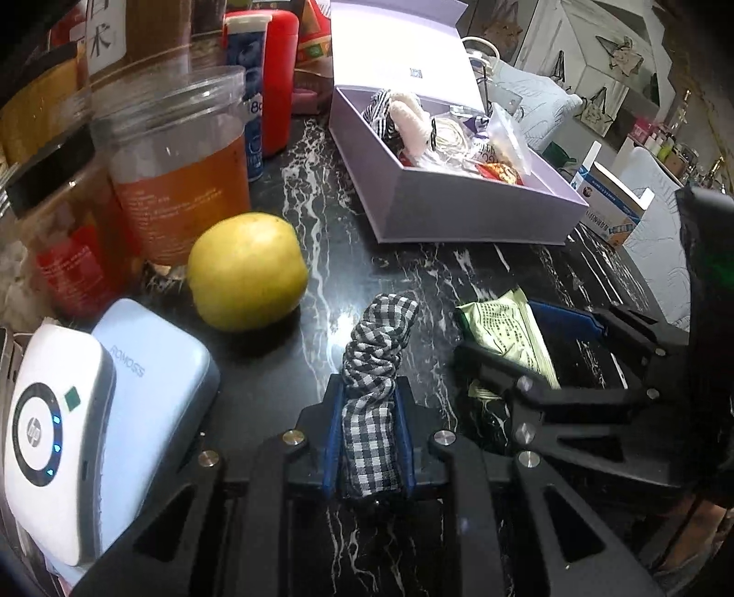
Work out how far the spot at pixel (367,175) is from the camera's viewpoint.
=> 196mm
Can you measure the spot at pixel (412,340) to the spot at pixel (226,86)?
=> 162mm
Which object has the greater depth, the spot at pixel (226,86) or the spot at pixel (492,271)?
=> the spot at pixel (492,271)
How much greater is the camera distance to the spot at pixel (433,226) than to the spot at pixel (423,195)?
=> 26mm
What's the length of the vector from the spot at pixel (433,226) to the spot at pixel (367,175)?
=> 64mm
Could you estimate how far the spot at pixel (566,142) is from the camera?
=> 1574mm
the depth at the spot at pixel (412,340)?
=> 152mm
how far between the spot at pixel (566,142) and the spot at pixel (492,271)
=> 2493mm
